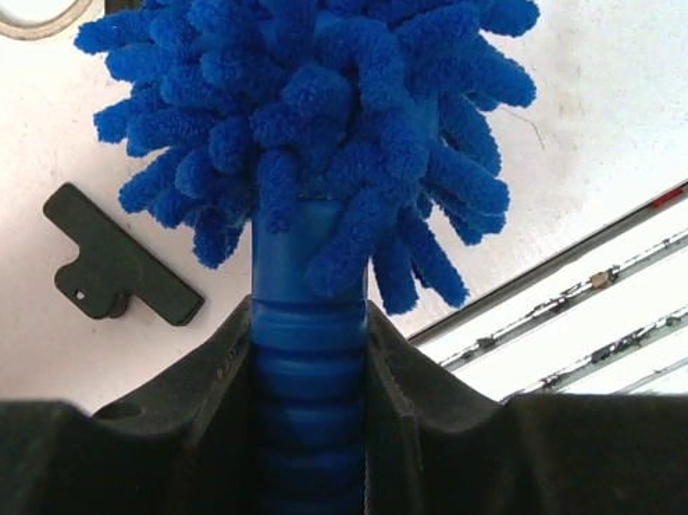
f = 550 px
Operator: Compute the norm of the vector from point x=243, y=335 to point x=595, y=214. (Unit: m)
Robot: 0.19
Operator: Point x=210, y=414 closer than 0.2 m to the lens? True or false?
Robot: true
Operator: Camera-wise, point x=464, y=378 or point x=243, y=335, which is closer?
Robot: point x=243, y=335
